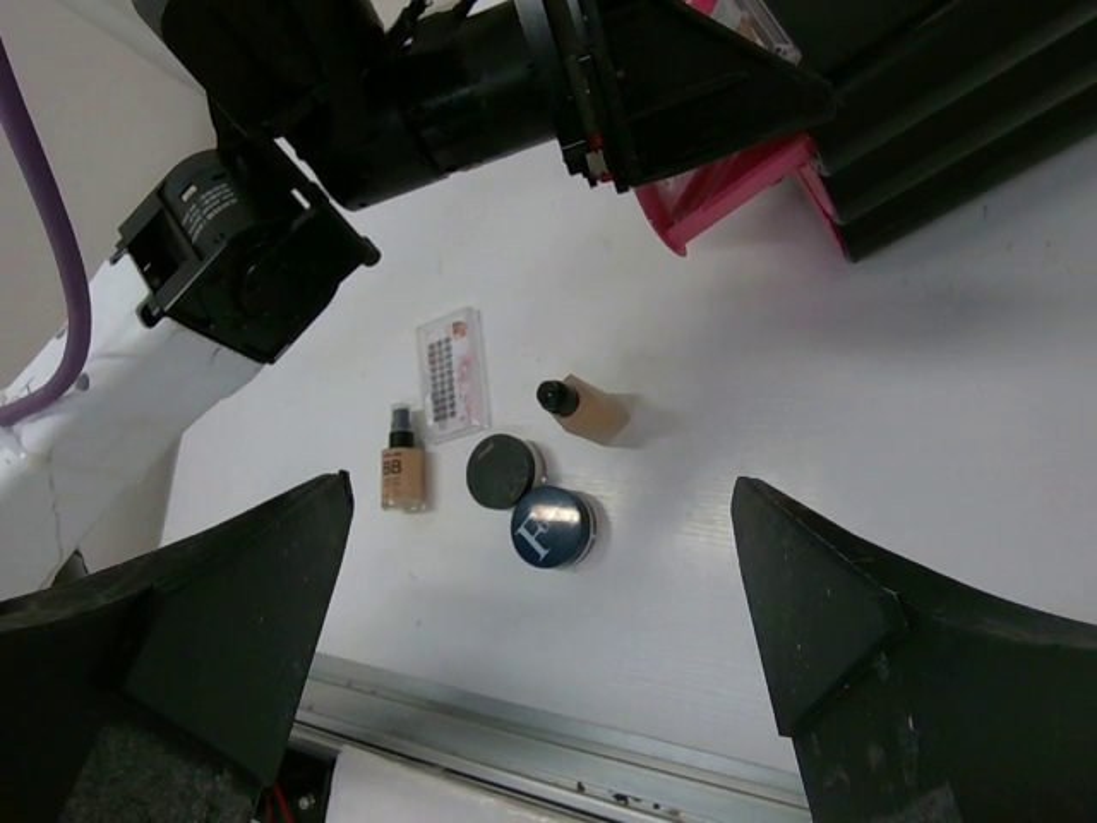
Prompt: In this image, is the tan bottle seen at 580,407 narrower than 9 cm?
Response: Yes.

